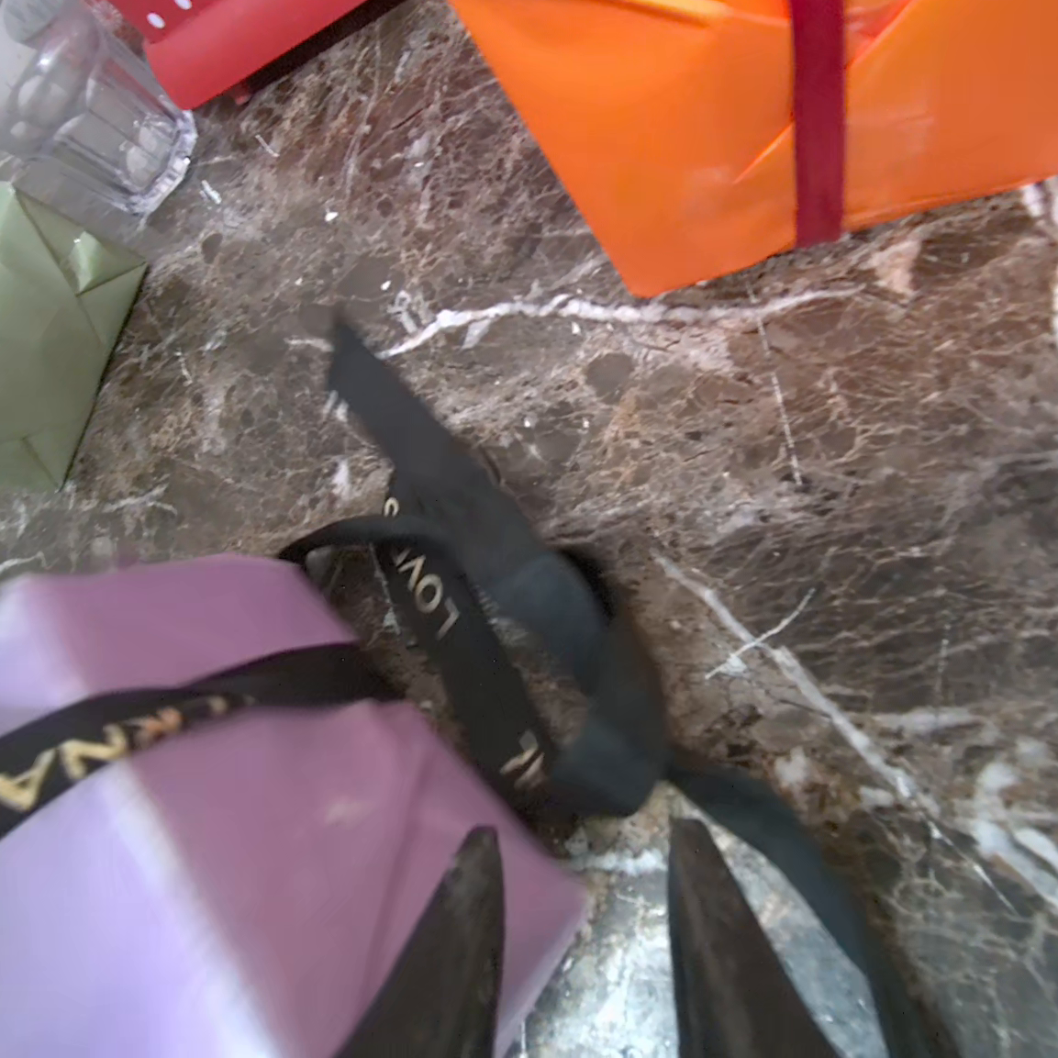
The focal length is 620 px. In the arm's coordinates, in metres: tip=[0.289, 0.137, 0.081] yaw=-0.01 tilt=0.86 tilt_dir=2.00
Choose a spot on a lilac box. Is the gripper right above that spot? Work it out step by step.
Lilac box: pixel (198, 907)
Spot straight below the gripper: (709, 795)
Gap right in the image ≈ -0.067 m
Gap up in the image ≈ -0.011 m
Image right, in the arm's axes = (cos(yaw), sin(yaw)) = (cos(-0.01), sin(-0.01)) = (1.000, -0.010)
Image up, in the arm's axes = (-sin(yaw), cos(yaw)) = (0.010, 1.000)
Move = gap right × image right + gap up × image up = -0.067 × (1.000, -0.010) + (-0.011) × (0.010, 1.000) = (-0.067, -0.010) m
Target = tip + move = (0.289, 0.137) + (-0.067, -0.010) = (0.222, 0.127) m
Length of the move = √((-0.067)² + (-0.010)²) = 0.068 m
Lined up (within 0.02 m)? 0.068 ≥ 0.02, so no
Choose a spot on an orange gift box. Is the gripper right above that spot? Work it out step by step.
Orange gift box: pixel (1024, 69)
Spot straight below the gripper: (709, 795)
Gap right in the image ≈ 0.081 m
Gap up in the image ≈ 0.133 m
Image right, in the arm's axes = (cos(yaw), sin(yaw)) = (cos(-0.01), sin(-0.01)) = (1.000, -0.010)
Image up, in the arm's axes = (-sin(yaw), cos(yaw)) = (0.010, 1.000)
Move = gap right × image right + gap up × image up = 0.081 × (1.000, -0.010) + 0.133 × (0.010, 1.000) = (0.082, 0.132) m
Target = tip + move = (0.289, 0.137) + (0.082, 0.132) = (0.371, 0.269) m
Length of the move = √(0.082² + 0.132²) = 0.155 m
Lined up (within 0.02 m)? 0.155 ≥ 0.02, so no
